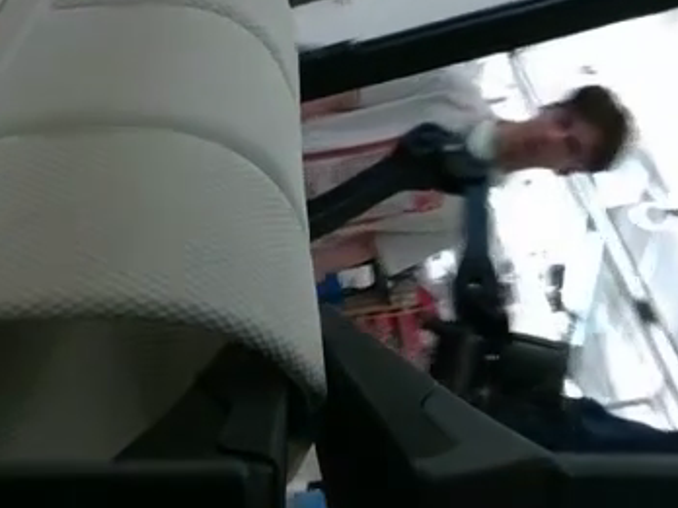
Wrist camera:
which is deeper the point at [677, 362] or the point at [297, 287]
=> the point at [677, 362]
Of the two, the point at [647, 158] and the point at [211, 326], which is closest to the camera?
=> the point at [211, 326]
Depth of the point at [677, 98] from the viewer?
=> 3.55 m
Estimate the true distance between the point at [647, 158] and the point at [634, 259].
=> 0.59 m
